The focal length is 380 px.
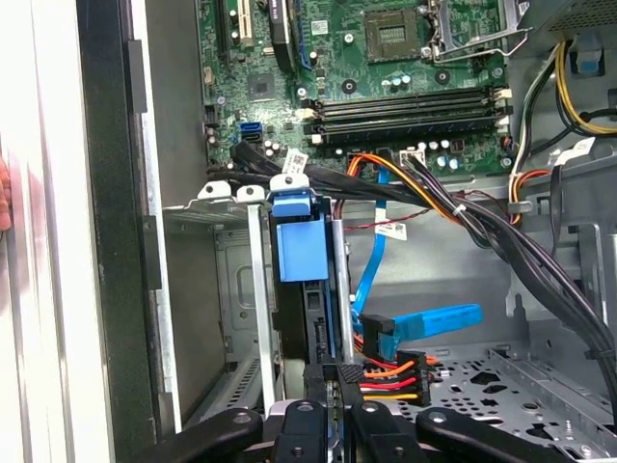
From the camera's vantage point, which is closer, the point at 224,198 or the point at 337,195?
the point at 224,198

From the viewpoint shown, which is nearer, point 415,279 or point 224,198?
point 224,198

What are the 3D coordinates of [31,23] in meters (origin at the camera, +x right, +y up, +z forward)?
(-0.249, 0.192, 0.343)

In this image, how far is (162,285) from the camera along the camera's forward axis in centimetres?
16.3

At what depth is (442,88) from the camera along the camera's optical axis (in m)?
0.304

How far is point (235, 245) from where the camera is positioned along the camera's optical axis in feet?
1.066

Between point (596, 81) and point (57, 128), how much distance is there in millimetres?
461

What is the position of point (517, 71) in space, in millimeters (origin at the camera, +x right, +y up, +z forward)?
(173, 134, 310)

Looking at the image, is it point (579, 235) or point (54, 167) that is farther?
point (54, 167)

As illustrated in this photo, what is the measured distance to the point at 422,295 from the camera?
32.0 centimetres

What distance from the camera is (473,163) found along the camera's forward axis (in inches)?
11.94

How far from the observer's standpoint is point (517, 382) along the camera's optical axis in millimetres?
257

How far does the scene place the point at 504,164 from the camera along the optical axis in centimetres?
30.0

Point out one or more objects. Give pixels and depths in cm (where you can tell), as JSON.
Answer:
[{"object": "disk", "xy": [301, 246], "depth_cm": 17.0}, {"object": "flat blue data wire", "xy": [429, 321]}]

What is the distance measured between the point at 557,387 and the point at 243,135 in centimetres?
27.9

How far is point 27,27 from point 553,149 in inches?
18.47

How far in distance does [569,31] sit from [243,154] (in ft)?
0.822

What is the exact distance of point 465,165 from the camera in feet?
0.995
